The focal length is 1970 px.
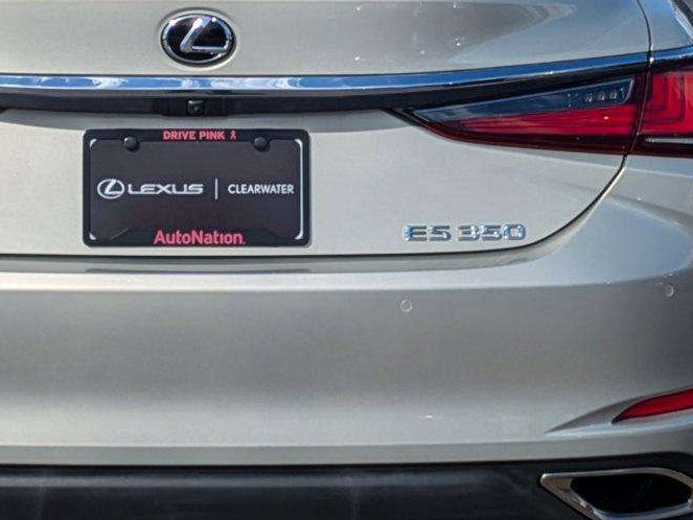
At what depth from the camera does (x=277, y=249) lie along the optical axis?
2.90 metres

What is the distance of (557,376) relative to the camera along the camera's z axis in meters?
2.98

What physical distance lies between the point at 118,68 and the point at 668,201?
86cm

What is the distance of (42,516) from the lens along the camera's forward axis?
296cm

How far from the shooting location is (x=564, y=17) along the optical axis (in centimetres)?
298

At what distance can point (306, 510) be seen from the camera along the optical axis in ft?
9.79

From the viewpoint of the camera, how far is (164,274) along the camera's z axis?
2873 millimetres

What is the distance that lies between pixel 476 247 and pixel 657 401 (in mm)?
390

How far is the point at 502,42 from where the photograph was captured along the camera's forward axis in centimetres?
292

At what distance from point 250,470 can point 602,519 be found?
1.90 ft

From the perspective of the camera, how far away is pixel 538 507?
3.07m

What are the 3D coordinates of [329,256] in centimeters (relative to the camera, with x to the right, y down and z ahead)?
(-2, -1, 290)

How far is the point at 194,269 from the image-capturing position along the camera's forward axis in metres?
2.88

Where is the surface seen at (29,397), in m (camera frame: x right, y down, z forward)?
(-0.47, 0.20, 2.89)

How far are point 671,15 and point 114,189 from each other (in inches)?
37.2

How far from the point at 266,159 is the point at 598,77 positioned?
521 mm

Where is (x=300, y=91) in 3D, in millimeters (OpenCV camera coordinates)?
(-66, -244, 2843)

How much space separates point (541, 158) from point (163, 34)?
0.59m
